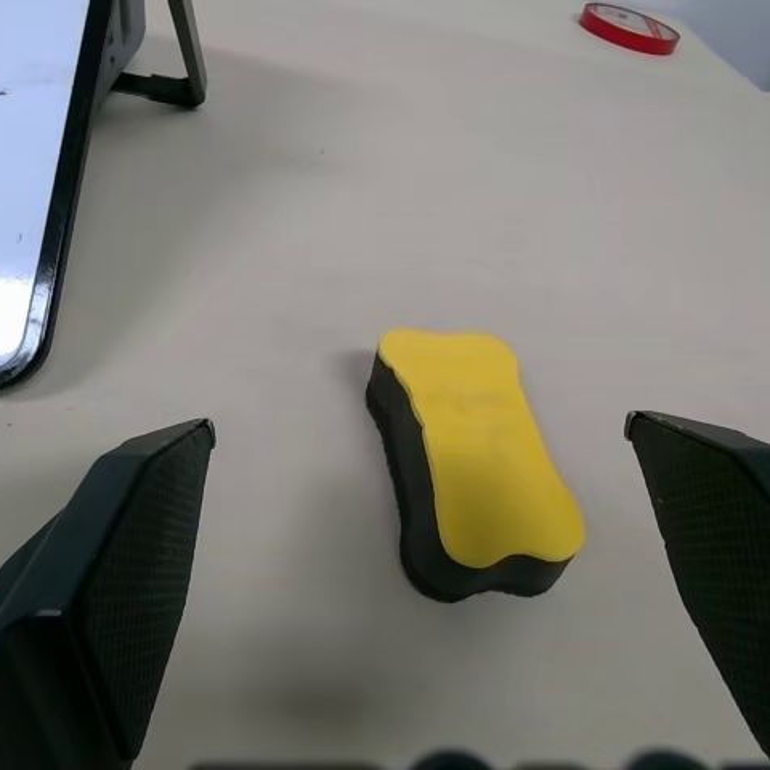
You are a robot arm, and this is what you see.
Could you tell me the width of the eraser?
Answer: 3.6 centimeters
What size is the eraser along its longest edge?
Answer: 6.6 centimeters
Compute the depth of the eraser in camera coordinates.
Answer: 13.7 centimeters
